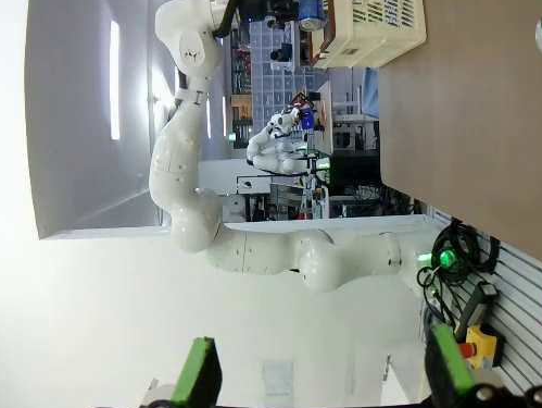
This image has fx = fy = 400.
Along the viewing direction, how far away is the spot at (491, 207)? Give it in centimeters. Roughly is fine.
59
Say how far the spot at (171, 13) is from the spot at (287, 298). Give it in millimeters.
1610
